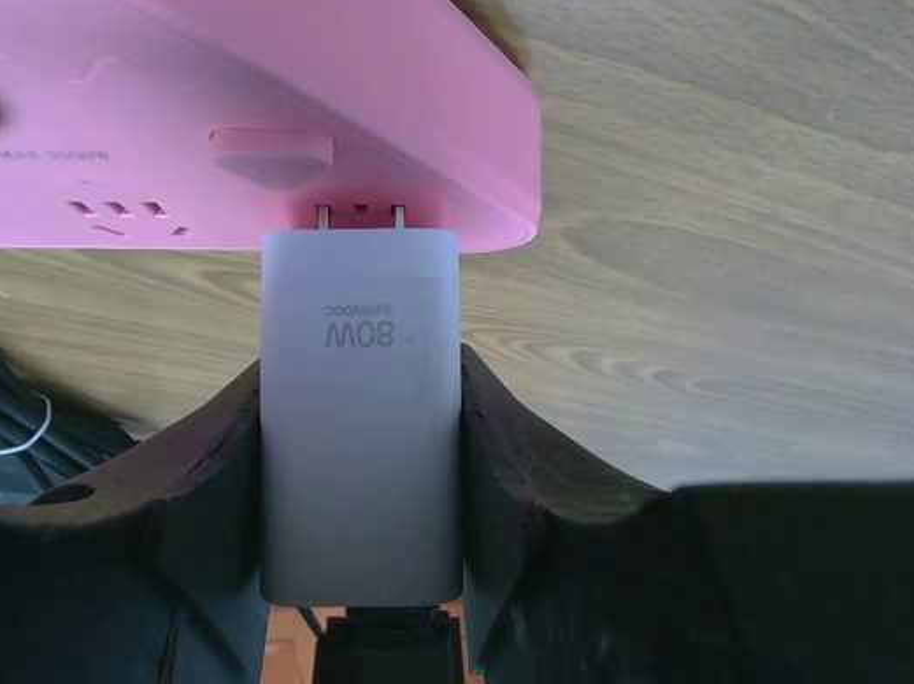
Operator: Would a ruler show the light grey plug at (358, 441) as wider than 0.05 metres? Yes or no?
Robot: No.
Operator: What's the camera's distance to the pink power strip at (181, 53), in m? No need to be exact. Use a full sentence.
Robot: In camera coordinates, the pink power strip at (181, 53) has a depth of 0.07 metres.
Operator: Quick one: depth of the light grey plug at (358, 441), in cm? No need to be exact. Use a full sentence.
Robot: In this image, the depth of the light grey plug at (358, 441) is roughly 10 centimetres.
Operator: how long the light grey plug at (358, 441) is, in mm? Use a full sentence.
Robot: The overall length of the light grey plug at (358, 441) works out to 56 millimetres.
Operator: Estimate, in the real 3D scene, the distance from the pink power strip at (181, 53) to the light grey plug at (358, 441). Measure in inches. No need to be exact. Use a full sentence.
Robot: The direct distance between the pink power strip at (181, 53) and the light grey plug at (358, 441) works out to 2 inches.
